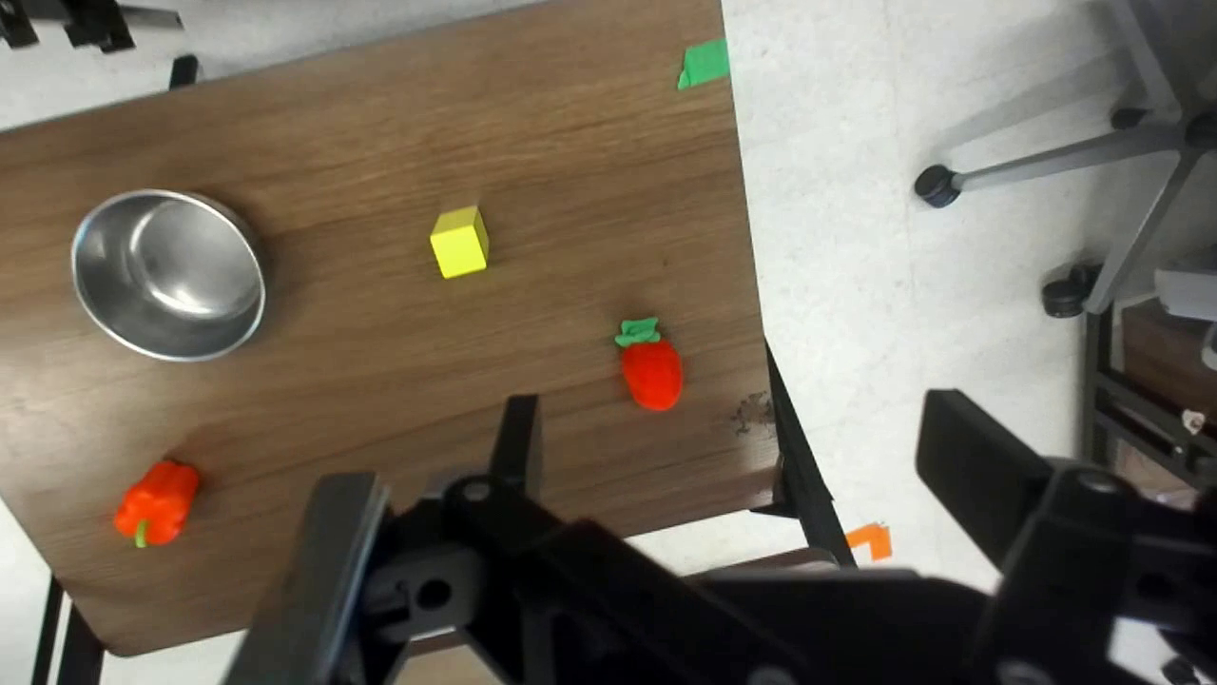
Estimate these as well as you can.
Query: For a person facing the camera, which one is on their right, the toy or the pepper seen at (149, 519)?
Result: the pepper
Query: With the origin at the pepper seen at (149, 519) and x increasing to the right in the image, is the toy's x coordinate negative or positive?
Result: positive
